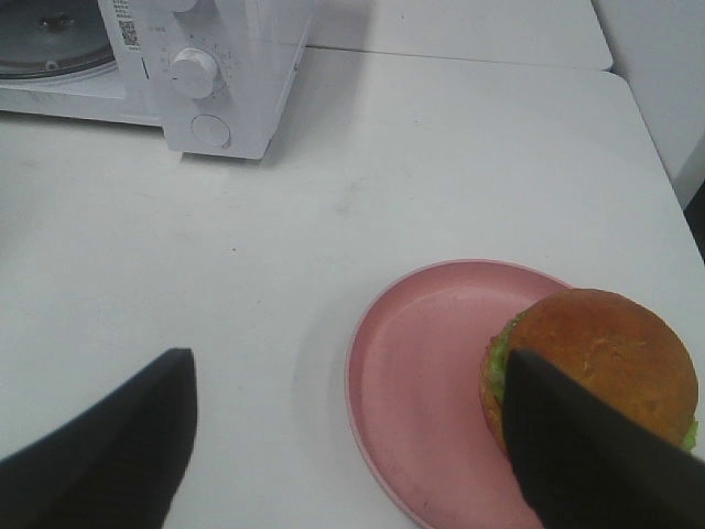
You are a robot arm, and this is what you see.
> Judging by depth only, is point x=553, y=104 nearer to the viewer than point x=376, y=493? Answer yes or no.
No
> So how far away from us is the burger near x=607, y=354 in this picture?
11.5 in
> Compute the depth of the pink plate near x=419, y=375 in camera coordinates.
15.2 in
